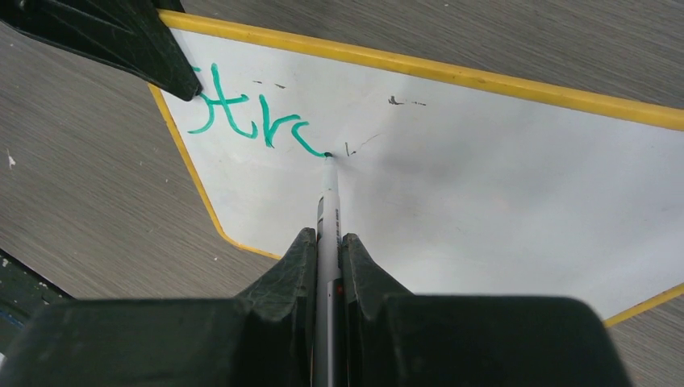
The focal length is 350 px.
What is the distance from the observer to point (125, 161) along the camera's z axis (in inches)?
14.38

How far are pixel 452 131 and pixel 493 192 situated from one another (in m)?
0.042

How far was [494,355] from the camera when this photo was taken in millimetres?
31

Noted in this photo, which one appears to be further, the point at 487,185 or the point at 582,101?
the point at 487,185

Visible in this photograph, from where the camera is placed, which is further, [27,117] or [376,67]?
[27,117]

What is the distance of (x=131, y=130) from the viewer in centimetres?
36.2

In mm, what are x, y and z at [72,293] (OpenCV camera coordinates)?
(-297, 107, 387)

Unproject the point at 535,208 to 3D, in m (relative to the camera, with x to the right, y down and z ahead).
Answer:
(0.097, 0.005, 0.169)

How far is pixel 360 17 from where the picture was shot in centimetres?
31.3

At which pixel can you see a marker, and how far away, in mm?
(329, 187), 158 mm

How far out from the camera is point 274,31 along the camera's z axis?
0.144 meters

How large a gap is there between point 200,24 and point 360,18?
0.668ft

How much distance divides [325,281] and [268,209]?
14.9 centimetres

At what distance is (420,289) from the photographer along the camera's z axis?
0.262 meters

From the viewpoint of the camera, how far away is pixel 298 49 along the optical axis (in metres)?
0.143

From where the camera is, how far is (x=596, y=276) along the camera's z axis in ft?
0.628

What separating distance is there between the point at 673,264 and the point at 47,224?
53.7 cm

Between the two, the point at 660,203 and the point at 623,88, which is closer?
the point at 660,203
